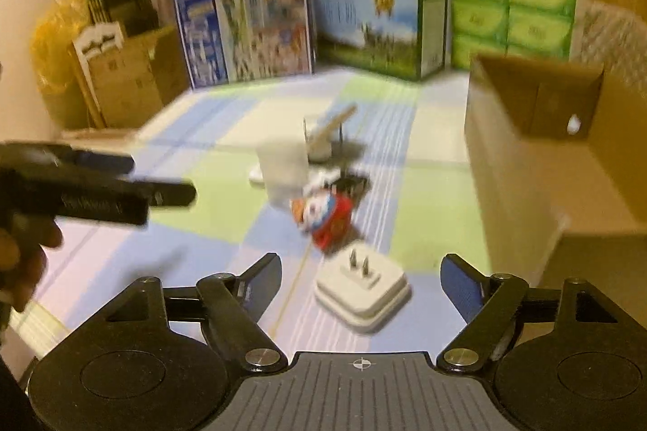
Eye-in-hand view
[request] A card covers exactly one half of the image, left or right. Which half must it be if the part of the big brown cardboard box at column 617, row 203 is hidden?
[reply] right
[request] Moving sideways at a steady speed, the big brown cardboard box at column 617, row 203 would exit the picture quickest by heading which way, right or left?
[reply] right
